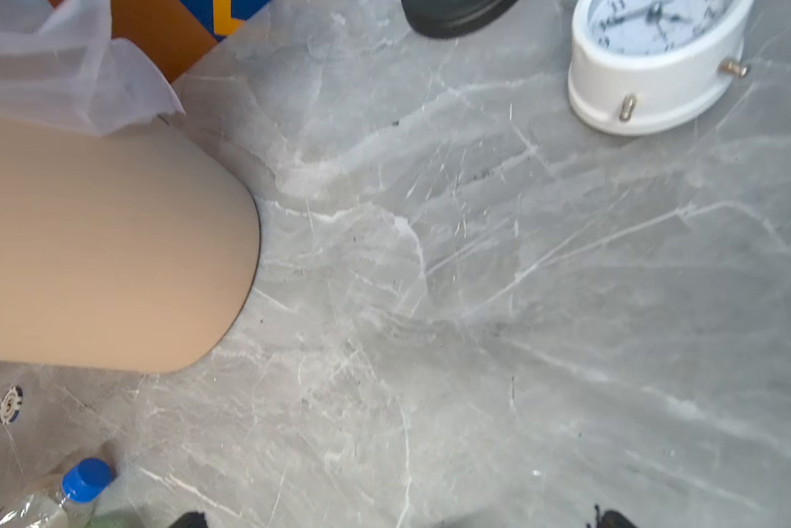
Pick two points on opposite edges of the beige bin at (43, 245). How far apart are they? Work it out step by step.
Real size ≈ 14.1 cm
Edge pixels: (44, 362), (60, 131)
Size in the image = √((60 - 44)² + (362 - 131)²) = 232 px
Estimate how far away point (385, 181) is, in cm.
30.6
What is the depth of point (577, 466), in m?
0.205
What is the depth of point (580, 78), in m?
0.228
